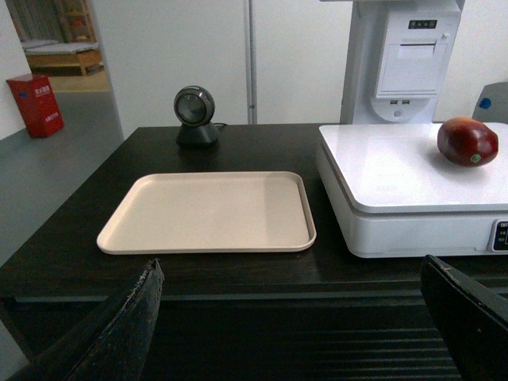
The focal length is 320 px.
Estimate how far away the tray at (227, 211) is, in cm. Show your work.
Real size ≈ 30.5 cm
Endpoints: (113, 214), (310, 210)
Size in pixels = √((310 - 113)² + (214 - 210)²) = 197 px
Depth = focal length · real size / size in pixels = 320 · 30.5 / 197 = 49.5 cm
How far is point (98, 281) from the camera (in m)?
0.391
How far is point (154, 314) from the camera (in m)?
0.097
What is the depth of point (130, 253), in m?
0.427
